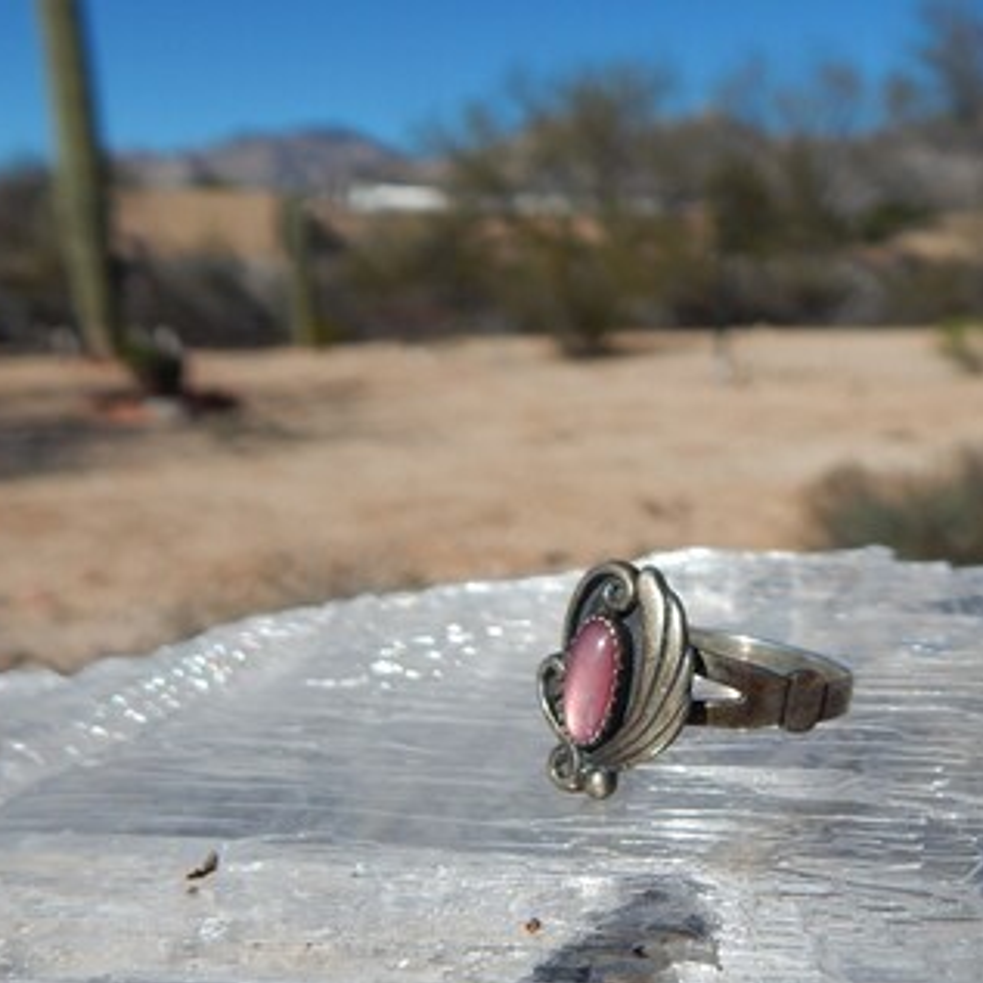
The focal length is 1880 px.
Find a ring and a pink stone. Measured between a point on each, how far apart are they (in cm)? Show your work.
Ring: pixel (658, 677), depth ≈ 13.1 cm
Pink stone: pixel (590, 680), depth ≈ 13.3 cm
Offset in the image plane ≈ 0.5 cm
Depth offset = 13.3 - 13.1 = 0.2 cm
Straight-line distance = sqrt(offset in the image plane^2 + depth offset^2) = sqrt(0.5^2 + 0.2^2) = 0.5 cm
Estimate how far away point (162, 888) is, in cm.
13.8
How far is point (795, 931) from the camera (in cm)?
13.5
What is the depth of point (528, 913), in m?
0.136
